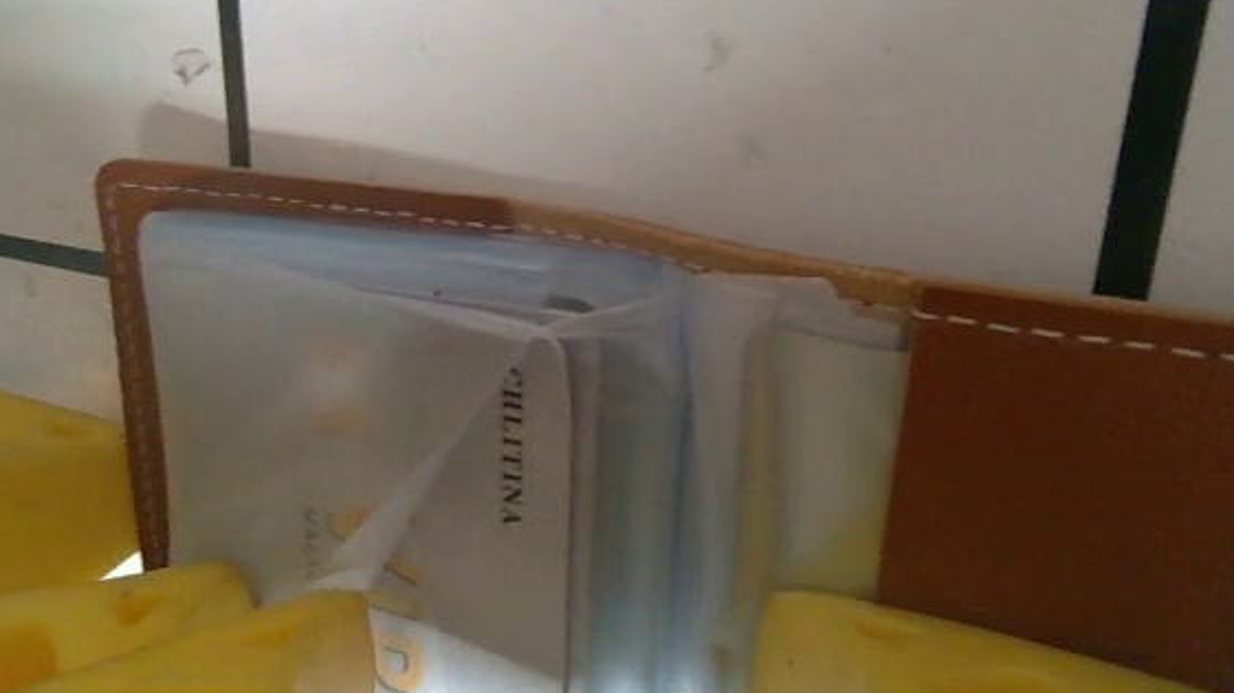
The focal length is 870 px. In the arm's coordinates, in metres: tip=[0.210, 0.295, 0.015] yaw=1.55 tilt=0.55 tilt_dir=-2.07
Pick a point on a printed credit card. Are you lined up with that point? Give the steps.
Printed credit card: at (502, 522)
Spot straight below the gripper: (575, 631)
Error right in the image ≈ -0.006 m
Error up in the image ≈ 0.014 m
Image right, in the arm's axes = (cos(yaw), sin(yaw)) = (cos(1.55), sin(1.55)) = (0.021, 1.000)
Image up, in the arm's axes = (-sin(yaw), cos(yaw)) = (-1.000, 0.021)
Move = error right × image right + error up × image up = -0.006 × (0.021, 1.000) + 0.014 × (-1.000, 0.021) = (-0.014, -0.006) m
Goal = tip + move = (0.210, 0.295) + (-0.014, -0.006) = (0.196, 0.289) m
Distance to move = √((-0.014)² + (-0.006)²) = 0.015 m
Lined up (within 0.02 m)? 0.015 < 0.02, so yes
